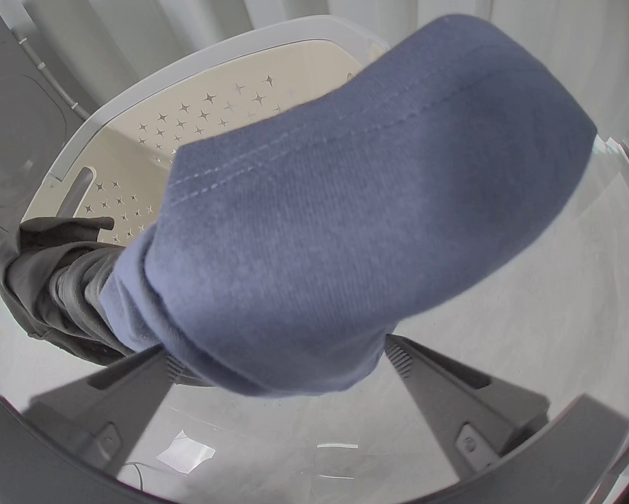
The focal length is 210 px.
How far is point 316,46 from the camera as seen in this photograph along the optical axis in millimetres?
153

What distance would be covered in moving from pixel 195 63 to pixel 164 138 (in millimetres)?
131

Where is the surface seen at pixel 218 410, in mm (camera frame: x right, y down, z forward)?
(-171, 311, 333)

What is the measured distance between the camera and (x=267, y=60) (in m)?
0.17

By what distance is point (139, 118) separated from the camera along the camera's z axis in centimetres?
20.3

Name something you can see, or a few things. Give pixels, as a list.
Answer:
- blue garment [350,243]
- dark grey garment [60,283]

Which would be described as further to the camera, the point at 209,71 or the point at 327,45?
the point at 209,71

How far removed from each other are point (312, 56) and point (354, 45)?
7.8cm

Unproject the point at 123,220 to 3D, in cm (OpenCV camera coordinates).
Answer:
(-31.1, -4.4, 26.2)

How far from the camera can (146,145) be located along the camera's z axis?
246mm

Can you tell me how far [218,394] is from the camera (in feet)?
1.13

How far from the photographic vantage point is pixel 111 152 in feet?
0.70

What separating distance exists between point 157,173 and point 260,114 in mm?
220

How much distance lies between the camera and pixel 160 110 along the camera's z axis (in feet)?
0.66

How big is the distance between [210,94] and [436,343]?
20.04 inches

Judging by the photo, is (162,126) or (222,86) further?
(162,126)

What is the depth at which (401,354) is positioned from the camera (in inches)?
3.95

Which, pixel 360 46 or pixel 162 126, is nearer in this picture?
pixel 360 46
